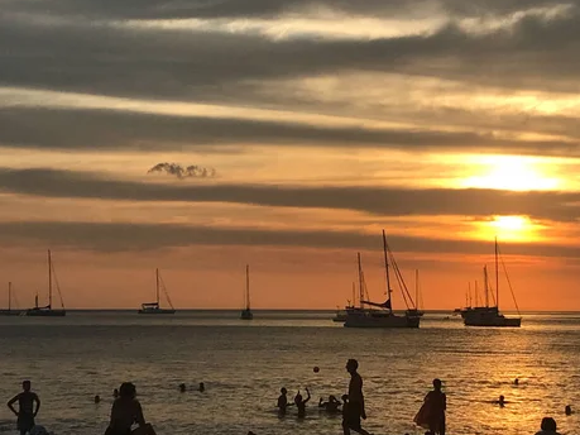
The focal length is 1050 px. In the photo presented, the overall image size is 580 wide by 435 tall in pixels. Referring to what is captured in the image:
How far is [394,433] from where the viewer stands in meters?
39.7

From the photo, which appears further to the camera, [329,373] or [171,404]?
[329,373]

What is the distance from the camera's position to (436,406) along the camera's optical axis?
25.4 metres

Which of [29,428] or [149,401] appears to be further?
[149,401]

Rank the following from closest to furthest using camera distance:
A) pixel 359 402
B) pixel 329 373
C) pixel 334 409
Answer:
pixel 359 402 → pixel 334 409 → pixel 329 373

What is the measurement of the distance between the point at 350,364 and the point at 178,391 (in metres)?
37.0

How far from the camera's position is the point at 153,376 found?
7505cm

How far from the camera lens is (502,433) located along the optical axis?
41.6 metres

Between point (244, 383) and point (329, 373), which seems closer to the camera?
point (244, 383)

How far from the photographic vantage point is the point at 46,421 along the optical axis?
42.6 m

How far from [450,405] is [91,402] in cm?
1848

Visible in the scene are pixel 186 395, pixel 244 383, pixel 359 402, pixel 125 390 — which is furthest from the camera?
pixel 244 383

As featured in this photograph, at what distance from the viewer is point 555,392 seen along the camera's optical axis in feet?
214

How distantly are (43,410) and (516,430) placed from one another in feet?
68.7

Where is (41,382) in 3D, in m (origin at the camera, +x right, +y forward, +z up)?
(-15.97, 67.44, -10.58)

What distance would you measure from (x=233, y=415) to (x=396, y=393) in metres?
15.1

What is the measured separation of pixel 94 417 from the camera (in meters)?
44.5

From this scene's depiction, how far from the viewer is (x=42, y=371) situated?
80.0 metres

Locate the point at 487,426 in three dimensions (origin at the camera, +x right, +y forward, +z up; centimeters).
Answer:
(827, 4386, -877)

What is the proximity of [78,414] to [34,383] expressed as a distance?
21734 millimetres

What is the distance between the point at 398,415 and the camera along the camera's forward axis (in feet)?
153

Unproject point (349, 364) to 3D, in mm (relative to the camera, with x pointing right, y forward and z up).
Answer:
(1363, 24018, -3379)

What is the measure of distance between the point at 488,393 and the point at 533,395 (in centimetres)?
283
